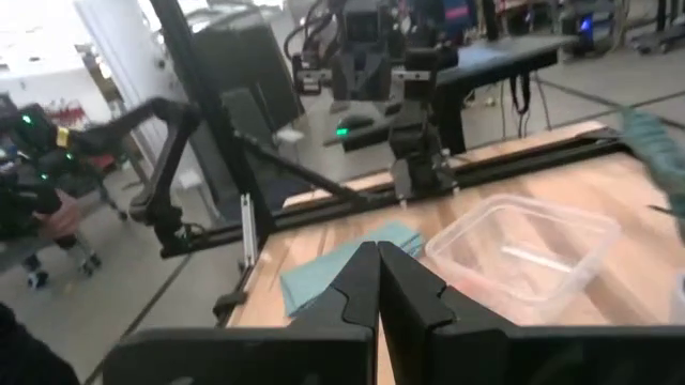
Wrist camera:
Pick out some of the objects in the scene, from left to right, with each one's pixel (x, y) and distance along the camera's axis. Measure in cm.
teal cloth: [302, 285], 55.1 cm
black computer mouse: [351, 122], 112.5 cm
clear plastic container: [523, 259], 47.9 cm

